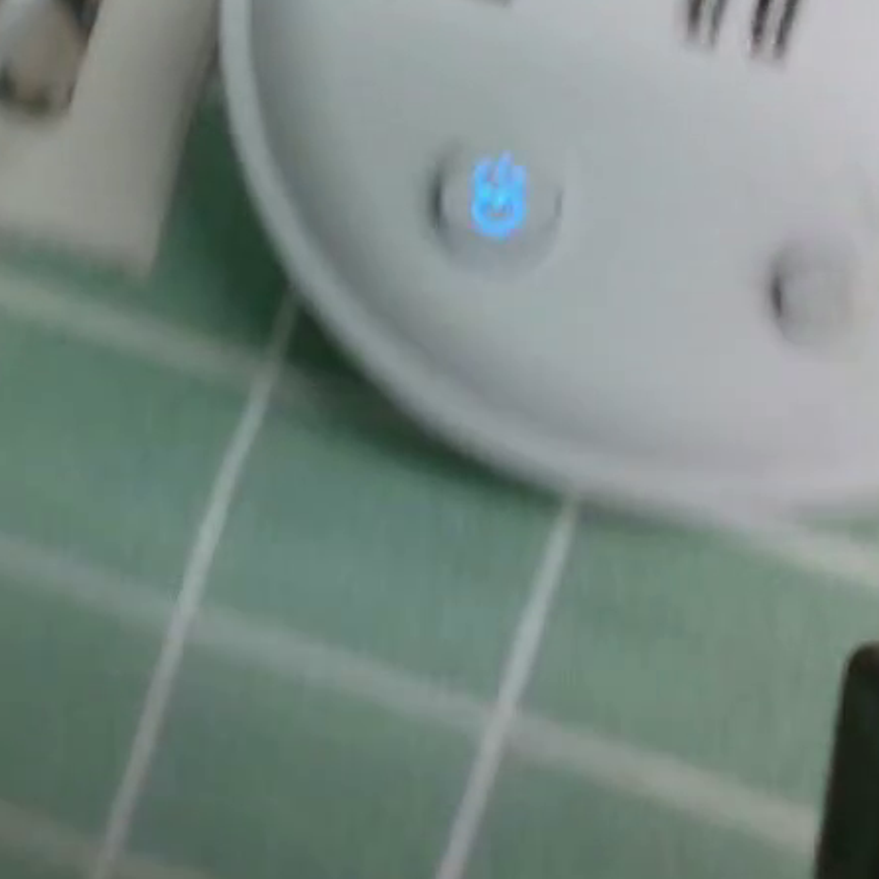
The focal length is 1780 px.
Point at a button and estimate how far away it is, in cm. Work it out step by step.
Pixel: (501, 190)
Edge pixels: (438, 205), (560, 205)
Size in the image = 560 - 438 = 122 px
Actual size: about 1.5 cm
Depth = focal length * actual size / size in the image = 1780 * 1.5 / 122 = 21.9 cm
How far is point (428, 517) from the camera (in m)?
0.257
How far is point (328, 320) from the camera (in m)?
0.234
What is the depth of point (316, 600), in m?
0.258
